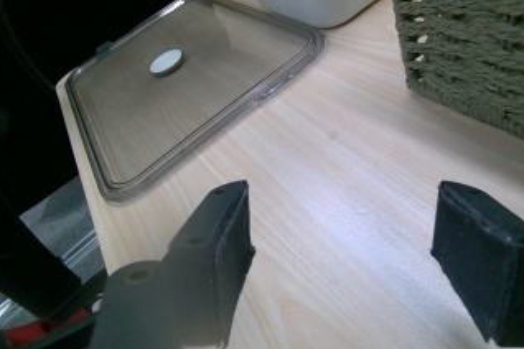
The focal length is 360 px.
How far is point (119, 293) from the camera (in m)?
0.063
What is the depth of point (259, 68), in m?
0.286
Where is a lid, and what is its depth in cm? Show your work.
Pixel: (210, 56)
Endpoints: (86, 149), (264, 12)
Apparent size = sqrt((264 - 86)^2 + (149 - 12)^2) = 225 px
Actual size ≈ 20.4 cm
Distance = focal length * actual size / apparent size = 360 * 20.4 / 225 = 32.6 cm
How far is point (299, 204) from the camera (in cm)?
18.8
